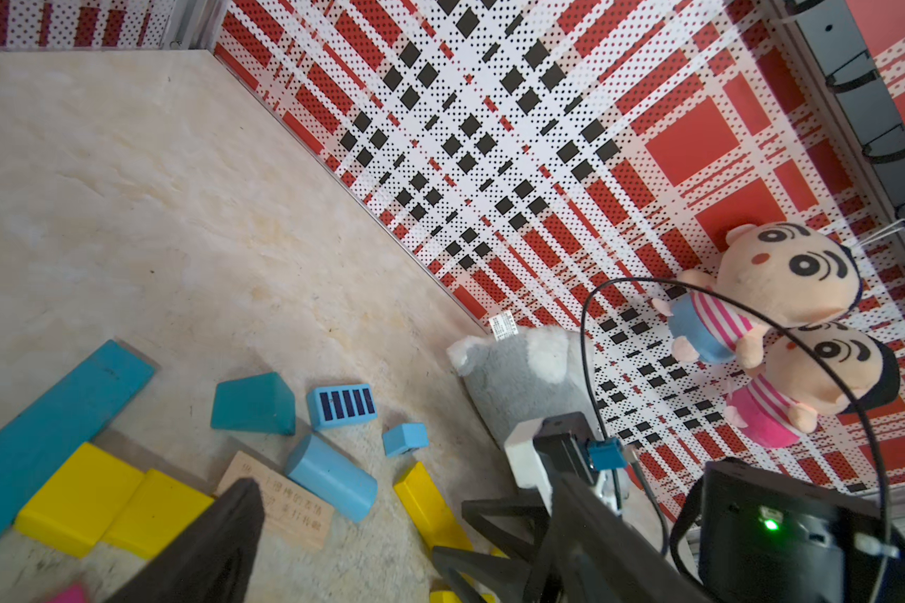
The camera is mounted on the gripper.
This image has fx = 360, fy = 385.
Q: Estimate the vertical offset, in the tool frame, from the end-effector axis to the yellow brick @ <439, 528>.
A: Down 0.202 m
Q: which direction should the robot hand go, and how much, to face the yellow block @ <67, 515> straight on
A: Left 0.139 m / down 0.054 m
Q: Lateral offset direction of the yellow brick @ <439, 528> relative to the TCP: left or right?
A: Right
